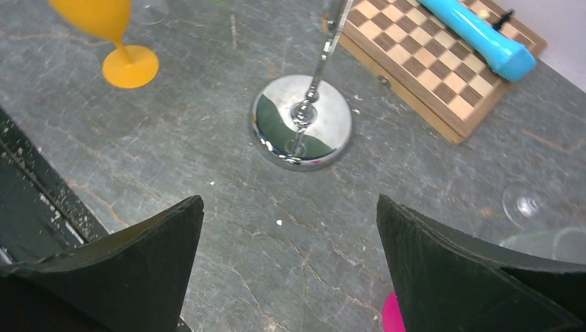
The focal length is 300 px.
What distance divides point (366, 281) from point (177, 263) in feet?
0.97

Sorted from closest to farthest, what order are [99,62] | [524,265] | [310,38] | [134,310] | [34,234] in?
1. [524,265]
2. [134,310]
3. [34,234]
4. [99,62]
5. [310,38]

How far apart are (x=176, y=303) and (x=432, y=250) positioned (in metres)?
0.10

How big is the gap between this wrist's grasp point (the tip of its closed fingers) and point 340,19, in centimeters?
15.4

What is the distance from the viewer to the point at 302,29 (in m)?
0.49

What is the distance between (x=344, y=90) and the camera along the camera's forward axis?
1.497ft

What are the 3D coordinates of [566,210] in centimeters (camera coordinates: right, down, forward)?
(40.2, 6.4, 43.3)

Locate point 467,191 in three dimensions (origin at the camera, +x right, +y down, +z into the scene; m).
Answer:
(0.251, 0.034, 0.423)

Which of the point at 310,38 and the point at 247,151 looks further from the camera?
the point at 310,38

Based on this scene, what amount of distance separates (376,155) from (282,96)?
15.6 cm

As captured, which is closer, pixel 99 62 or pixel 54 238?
pixel 54 238

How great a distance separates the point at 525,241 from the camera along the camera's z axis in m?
0.34

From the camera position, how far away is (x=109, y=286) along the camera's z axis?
74 mm

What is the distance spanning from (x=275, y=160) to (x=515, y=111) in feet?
1.35

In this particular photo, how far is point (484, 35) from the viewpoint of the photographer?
0.46 m

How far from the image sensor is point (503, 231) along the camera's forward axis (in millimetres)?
407

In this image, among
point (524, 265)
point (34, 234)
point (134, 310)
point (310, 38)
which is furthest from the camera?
point (310, 38)

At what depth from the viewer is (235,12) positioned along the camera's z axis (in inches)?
19.06

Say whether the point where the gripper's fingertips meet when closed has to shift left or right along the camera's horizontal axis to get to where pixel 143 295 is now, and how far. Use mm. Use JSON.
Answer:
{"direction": "left", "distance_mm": 44}

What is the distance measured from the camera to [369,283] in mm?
359

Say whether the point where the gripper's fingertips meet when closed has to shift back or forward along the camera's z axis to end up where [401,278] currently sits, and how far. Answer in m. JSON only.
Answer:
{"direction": "back", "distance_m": 0.031}

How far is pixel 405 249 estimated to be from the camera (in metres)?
0.11

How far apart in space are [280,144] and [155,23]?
28.0 centimetres

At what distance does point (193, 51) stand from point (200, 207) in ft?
1.22

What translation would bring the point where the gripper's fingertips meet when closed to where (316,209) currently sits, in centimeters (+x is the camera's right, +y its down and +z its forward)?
(3.3, 3.7, 23.4)

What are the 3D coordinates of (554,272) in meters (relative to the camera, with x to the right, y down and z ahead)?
(0.044, 0.018, 0.050)

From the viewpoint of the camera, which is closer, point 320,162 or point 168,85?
point 320,162
